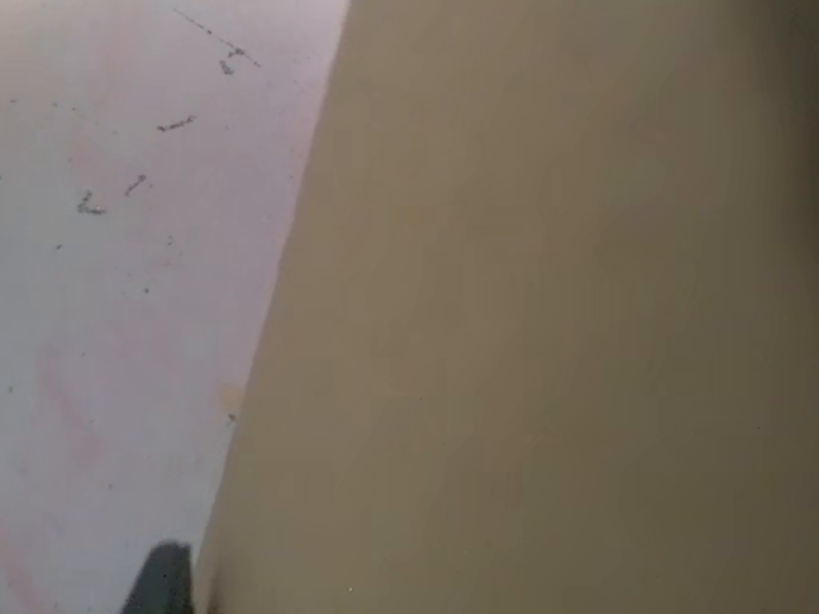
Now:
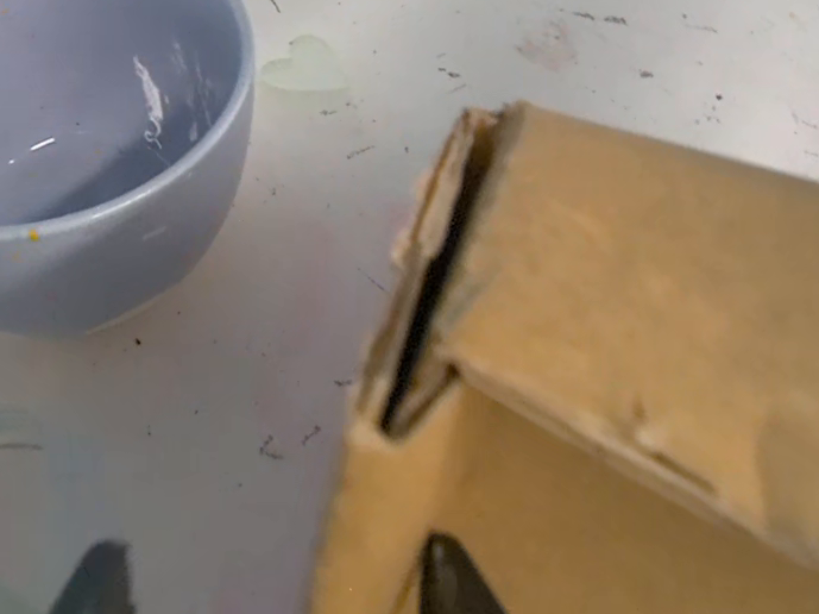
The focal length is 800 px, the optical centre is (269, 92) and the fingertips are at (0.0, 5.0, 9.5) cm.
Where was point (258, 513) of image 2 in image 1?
[85, 274]
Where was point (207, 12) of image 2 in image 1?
out of view
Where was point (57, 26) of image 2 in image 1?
out of view
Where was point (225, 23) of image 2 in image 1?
out of view
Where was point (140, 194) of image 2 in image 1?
out of view
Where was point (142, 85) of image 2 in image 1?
out of view
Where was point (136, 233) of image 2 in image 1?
out of view
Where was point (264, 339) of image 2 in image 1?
[72, 93]
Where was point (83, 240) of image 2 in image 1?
out of view
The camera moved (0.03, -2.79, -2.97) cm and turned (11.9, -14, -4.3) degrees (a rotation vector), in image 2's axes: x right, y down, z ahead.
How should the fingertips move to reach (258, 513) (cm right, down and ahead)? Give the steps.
In image 1: (85, 274)
Lens distortion: small, but non-square pixels can throw off triangulation
Depth by eye: about 20.7 cm
Right of the camera: about -0.3 cm
Down from the camera: about 10.1 cm
From the fingertips = (right, down, depth) - fingertips = (-0.3, 10.1, 20.7) - (0.0, 5.0, 9.5) = (-0.3, 5.1, 11.2) cm
Between the fingers? no
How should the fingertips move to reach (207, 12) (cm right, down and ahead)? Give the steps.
In image 1: out of view, so can't triangulate
Depth by eye: about 24.1 cm
Right of the camera = (x - centre x) * depth / focal length = (207 - 269) * 24.1 / 800 = -1.9 cm
Down from the camera = (y - centre y) * depth / focal length = (12 - 92) * 24.1 / 800 = -2.4 cm
From the fingertips = (right, down, depth) - fingertips = (-1.9, -2.4, 24.1) - (0.0, 5.0, 9.5) = (-1.9, -7.4, 14.6) cm
Between the fingers? no
